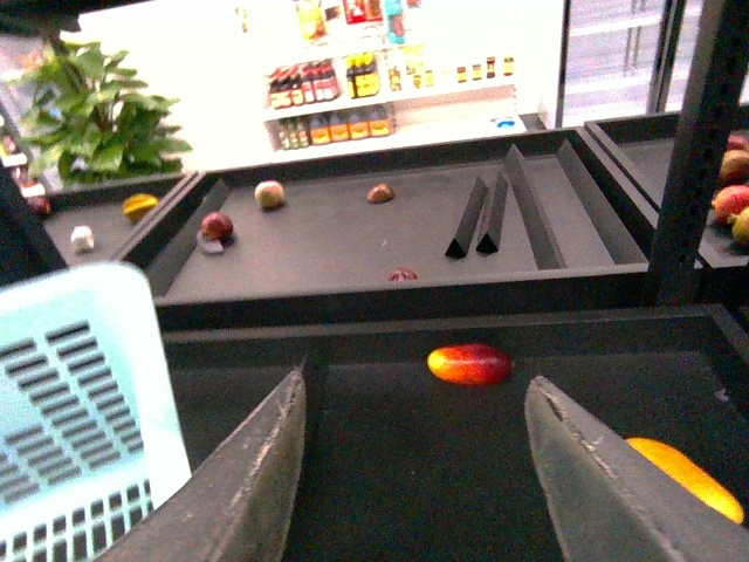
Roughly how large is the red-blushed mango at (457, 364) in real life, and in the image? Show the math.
Physical size: about 12.6 cm
Endpoints: (427, 364), (513, 364)
Size in the image = 513 - 427 = 86 px
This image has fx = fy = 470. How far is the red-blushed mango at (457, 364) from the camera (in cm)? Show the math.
Distance from the camera = focal length * physical size / size in the image = 470 * 12.6 / 86 = 68.9 cm
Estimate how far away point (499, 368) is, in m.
0.682
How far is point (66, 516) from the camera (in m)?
0.386
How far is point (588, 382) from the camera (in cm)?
67.9
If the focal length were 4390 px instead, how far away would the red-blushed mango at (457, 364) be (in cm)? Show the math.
Distance from the camera = focal length * physical size / size in the image = 4390 * 12.6 / 86 = 643.2 cm
